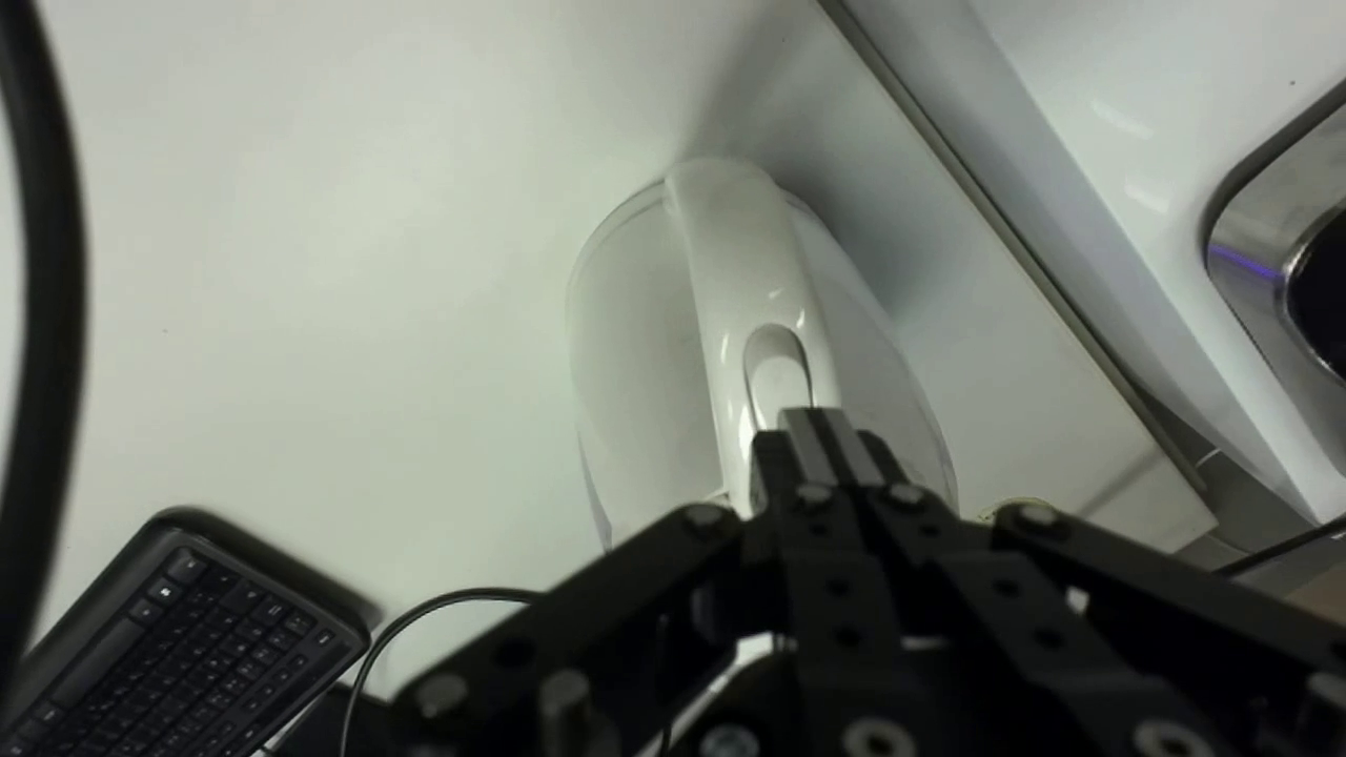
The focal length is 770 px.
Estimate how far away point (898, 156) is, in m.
0.404
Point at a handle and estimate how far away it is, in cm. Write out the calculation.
Location: (759, 311)
Opposite edges: (701, 341), (821, 317)
Span in pixels = √((821 - 701)² + (341 - 317)²) = 122 px
Actual span ≈ 3.3 cm
Distance = focal length · actual span / span in pixels = 770 · 3.3 / 122 = 20.8 cm
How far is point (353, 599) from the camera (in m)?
0.525
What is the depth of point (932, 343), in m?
0.459
